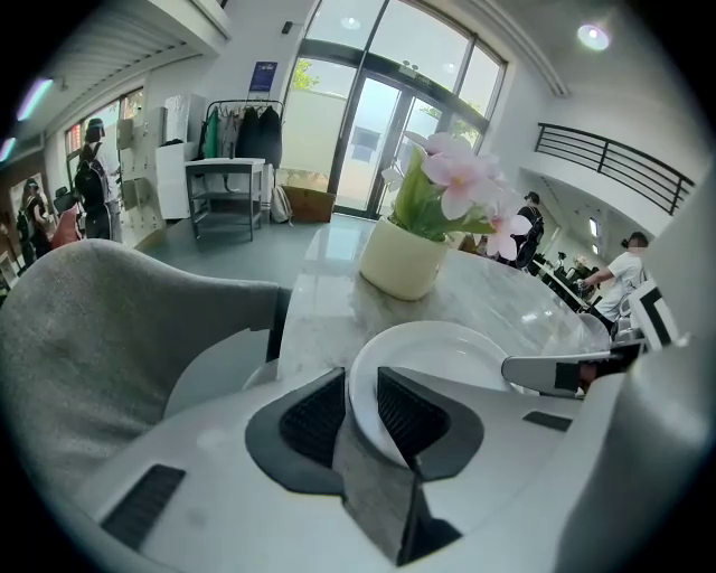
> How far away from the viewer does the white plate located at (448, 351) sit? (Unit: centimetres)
13.2 centimeters
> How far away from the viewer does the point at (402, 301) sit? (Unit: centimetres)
20.1 centimeters
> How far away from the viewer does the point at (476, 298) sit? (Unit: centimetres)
26.3 centimeters
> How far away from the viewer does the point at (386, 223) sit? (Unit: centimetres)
17.9 centimeters
